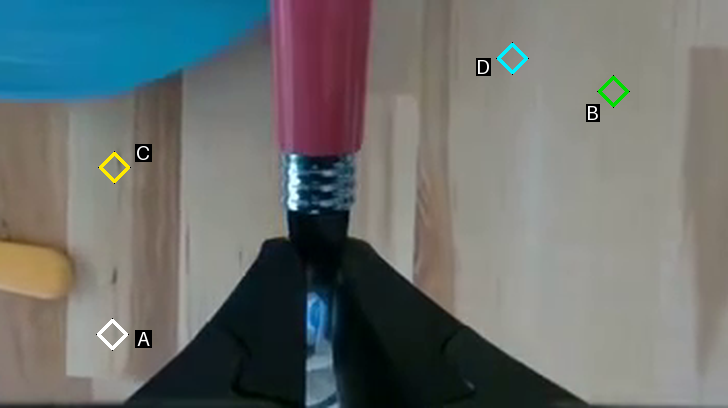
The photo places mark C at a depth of 244 mm.
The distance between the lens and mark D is 248 mm.
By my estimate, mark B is 252 mm from the camera.
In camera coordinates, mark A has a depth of 251 mm.
